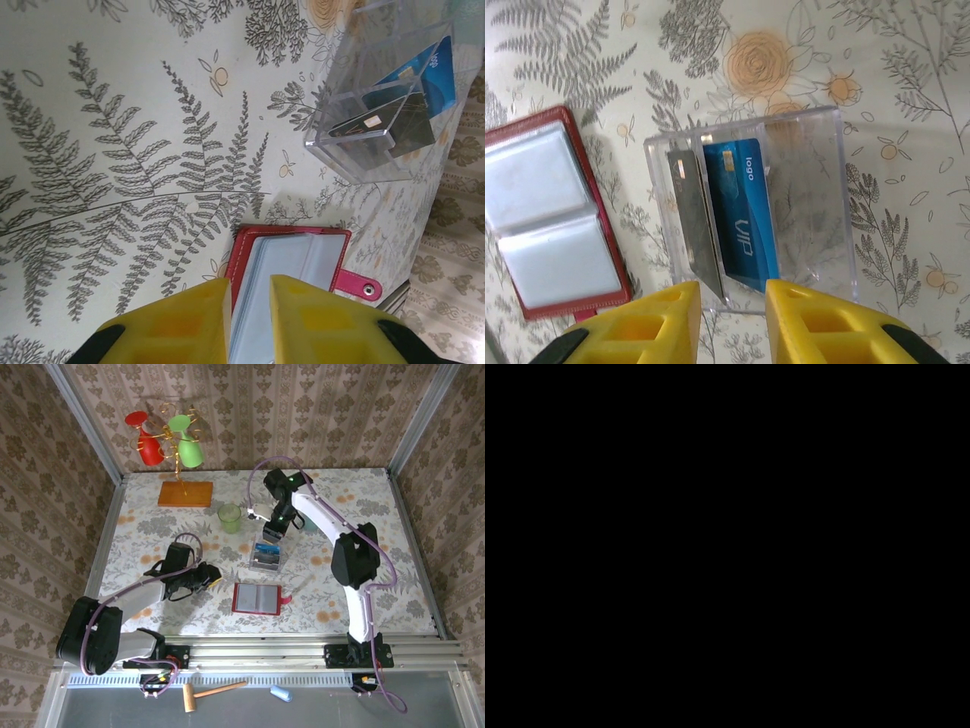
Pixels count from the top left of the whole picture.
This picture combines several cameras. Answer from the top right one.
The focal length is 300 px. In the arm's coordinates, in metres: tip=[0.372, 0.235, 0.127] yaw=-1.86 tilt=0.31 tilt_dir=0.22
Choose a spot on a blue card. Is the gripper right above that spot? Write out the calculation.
Blue card: pixel (743, 212)
Going straight down, the gripper lands at: (749, 232)
Error right in the image ~ -0.004 m
Error up in the image ~ 0.009 m
Image right, in the arm's axes = (cos(yaw), sin(yaw)) = (cos(-1.86), sin(-1.86)) = (-0.285, -0.958)
Image up, in the arm's axes = (-sin(yaw), cos(yaw)) = (0.958, -0.285)
Move = error right * image right + error up * image up = -0.004 * (-0.285, -0.958) + 0.009 * (0.958, -0.285) = (0.010, 0.001) m
Goal = tip + move = (0.372, 0.235) + (0.010, 0.001) = (0.382, 0.236) m
Distance to move = sqrt(0.010**2 + 0.001**2) = 0.010 m
Lined up (within 0.02 m)? 0.010 < 0.02, so yes
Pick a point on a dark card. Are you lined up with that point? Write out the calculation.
Dark card: pixel (696, 227)
Going straight down, the gripper lands at: (749, 232)
Error right in the image ~ -0.031 m
Error up in the image ~ -0.002 m
Image right, in the arm's axes = (cos(yaw), sin(yaw)) = (cos(-1.86), sin(-1.86)) = (-0.285, -0.958)
Image up, in the arm's axes = (-sin(yaw), cos(yaw)) = (0.958, -0.285)
Move = error right * image right + error up * image up = -0.031 * (-0.285, -0.958) + (-0.002) * (0.958, -0.285) = (0.007, 0.030) m
Goal = tip + move = (0.372, 0.235) + (0.007, 0.030) = (0.379, 0.265) m
Distance to move = sqrt(0.007**2 + 0.030**2) = 0.031 m
Lined up (within 0.02 m)? 0.031 >= 0.02, so no
